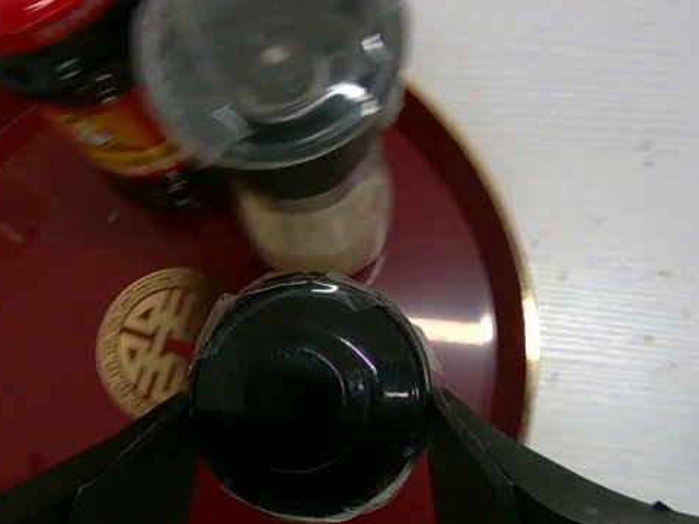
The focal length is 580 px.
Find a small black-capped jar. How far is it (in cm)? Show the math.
Location: (310, 383)
Edges: (298, 520), (321, 275)
Size in the image = √((321 - 298)² + (520 - 275)²) = 246 px
Real size ≈ 5.5 cm
Distance = focal length × real size / size in the image = 580 × 5.5 / 246 = 13.0 cm
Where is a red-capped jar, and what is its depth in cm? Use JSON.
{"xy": [45, 37], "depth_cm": 13.6}
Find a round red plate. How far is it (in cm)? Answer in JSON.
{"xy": [35, 309], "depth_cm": 26.3}
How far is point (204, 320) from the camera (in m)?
0.254
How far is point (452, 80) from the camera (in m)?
0.267
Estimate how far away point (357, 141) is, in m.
0.132
